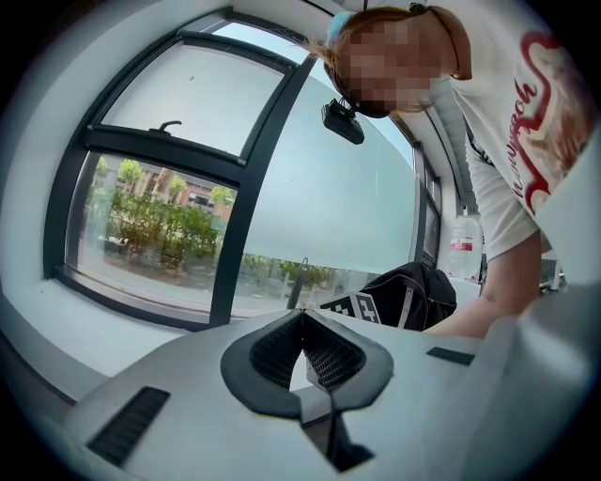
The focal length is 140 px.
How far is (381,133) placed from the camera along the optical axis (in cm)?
102.2

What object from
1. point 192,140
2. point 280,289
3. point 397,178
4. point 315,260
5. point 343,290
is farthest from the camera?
point 397,178

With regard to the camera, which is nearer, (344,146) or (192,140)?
(192,140)

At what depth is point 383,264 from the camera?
1033 millimetres

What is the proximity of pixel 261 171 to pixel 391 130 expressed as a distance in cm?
156.7

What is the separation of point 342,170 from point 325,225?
370 millimetres

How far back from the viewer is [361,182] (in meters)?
0.870

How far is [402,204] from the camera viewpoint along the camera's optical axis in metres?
1.140

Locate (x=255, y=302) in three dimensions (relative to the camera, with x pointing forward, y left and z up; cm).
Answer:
(61.7, 21.1, -30.2)

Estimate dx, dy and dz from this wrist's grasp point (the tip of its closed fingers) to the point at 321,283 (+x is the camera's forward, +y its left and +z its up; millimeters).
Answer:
(665, -111, -197)

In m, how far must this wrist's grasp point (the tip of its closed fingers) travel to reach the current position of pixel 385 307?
0.433

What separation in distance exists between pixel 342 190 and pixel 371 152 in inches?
19.39

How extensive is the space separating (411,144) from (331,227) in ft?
6.125

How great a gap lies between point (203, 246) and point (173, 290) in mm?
242

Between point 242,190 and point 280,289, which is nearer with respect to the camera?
point 242,190

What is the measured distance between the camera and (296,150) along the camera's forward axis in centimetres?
66.1

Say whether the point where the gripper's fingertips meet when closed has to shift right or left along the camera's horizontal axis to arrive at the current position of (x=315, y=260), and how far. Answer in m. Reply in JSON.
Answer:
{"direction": "right", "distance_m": 0.074}

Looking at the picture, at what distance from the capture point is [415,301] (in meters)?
0.334

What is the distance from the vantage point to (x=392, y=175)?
1062 millimetres

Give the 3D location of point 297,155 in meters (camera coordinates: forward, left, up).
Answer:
(0.663, 0.017, 0.430)

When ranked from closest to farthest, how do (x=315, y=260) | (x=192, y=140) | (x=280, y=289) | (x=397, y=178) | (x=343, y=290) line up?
(x=192, y=140), (x=280, y=289), (x=315, y=260), (x=343, y=290), (x=397, y=178)

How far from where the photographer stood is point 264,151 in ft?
1.639

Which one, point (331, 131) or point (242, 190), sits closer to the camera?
point (242, 190)

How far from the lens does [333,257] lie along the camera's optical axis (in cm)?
79.5

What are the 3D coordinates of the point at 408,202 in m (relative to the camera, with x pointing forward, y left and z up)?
(1.213, -1.105, 0.375)

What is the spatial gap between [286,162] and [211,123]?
384mm

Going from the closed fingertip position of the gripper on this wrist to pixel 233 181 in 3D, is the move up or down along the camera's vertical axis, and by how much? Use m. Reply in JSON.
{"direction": "up", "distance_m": 0.272}
